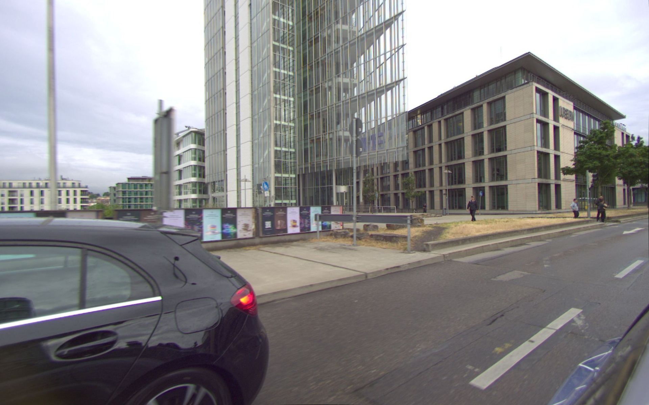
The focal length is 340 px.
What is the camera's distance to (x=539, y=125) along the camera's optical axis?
39.9 metres

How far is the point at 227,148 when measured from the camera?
59509mm

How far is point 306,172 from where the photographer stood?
183 feet

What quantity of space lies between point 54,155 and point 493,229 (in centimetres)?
1340

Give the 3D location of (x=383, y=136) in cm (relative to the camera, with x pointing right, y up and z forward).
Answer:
(802, 754, 4225)

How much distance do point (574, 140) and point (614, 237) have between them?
4174 centimetres

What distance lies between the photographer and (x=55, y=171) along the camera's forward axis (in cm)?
724

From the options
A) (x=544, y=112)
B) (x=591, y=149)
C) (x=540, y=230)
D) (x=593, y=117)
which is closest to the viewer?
(x=540, y=230)

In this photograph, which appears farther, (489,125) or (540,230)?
(489,125)

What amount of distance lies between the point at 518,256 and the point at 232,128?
54.6m

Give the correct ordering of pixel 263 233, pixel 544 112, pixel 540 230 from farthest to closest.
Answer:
pixel 544 112
pixel 540 230
pixel 263 233

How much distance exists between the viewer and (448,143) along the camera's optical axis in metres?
54.4

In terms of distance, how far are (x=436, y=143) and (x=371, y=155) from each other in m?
19.2

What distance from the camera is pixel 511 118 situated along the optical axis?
4163 cm

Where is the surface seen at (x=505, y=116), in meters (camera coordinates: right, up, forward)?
(23.71, 10.11, 42.94)

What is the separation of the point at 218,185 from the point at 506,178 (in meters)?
48.8

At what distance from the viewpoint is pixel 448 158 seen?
53653 millimetres

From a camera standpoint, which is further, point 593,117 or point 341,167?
point 593,117

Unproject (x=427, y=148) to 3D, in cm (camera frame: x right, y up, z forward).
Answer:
(1860, 837, 5829)

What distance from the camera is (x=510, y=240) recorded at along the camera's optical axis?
1105cm

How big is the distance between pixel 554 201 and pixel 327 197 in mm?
28866

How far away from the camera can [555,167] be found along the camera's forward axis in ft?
137

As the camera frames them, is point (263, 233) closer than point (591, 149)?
Yes
